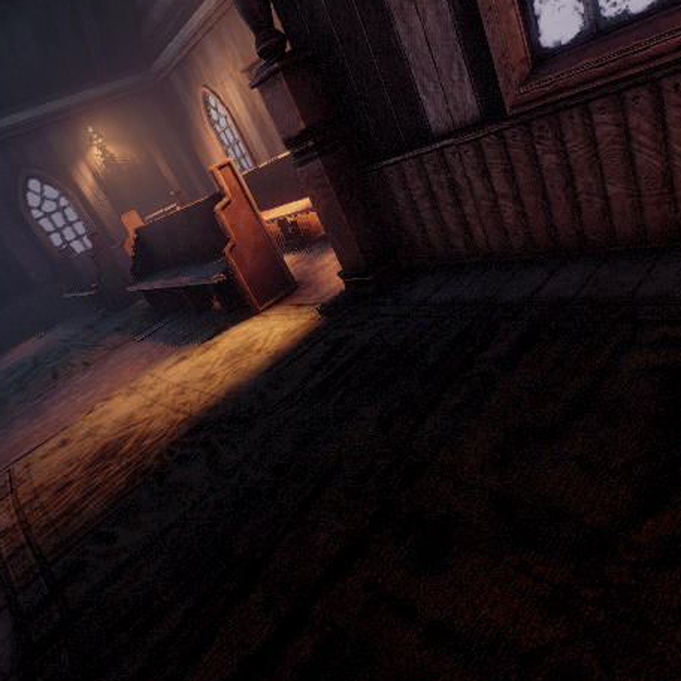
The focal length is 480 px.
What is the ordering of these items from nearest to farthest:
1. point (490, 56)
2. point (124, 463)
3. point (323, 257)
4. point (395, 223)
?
point (490, 56)
point (124, 463)
point (395, 223)
point (323, 257)

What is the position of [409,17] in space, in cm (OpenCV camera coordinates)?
(39, -182, 271)

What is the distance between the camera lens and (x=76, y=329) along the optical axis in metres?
8.52

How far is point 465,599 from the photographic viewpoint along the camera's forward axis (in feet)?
4.15

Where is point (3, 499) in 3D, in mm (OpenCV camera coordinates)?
(-2283, 1079, 3258)

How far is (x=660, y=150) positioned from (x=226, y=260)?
3207 mm

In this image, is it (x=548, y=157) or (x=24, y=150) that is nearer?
(x=548, y=157)

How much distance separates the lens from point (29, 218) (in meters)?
10.6

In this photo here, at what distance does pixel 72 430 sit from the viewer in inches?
152

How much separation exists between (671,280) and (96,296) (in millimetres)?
9638

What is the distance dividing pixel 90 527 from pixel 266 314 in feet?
7.58

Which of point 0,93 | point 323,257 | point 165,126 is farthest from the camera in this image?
point 165,126

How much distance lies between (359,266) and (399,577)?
8.28 feet

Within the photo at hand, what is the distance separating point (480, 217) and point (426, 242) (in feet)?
1.73

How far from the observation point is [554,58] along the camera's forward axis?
2.29 m

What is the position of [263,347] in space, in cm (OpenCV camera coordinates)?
(-57, 5, 358)

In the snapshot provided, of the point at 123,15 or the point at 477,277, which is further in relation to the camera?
the point at 123,15

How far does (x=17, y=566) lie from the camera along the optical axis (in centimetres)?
244

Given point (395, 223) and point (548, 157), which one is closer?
point (548, 157)

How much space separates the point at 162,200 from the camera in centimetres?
1248

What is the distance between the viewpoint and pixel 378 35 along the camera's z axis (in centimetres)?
290

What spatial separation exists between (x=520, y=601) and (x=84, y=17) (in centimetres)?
1325

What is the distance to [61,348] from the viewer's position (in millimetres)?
7393
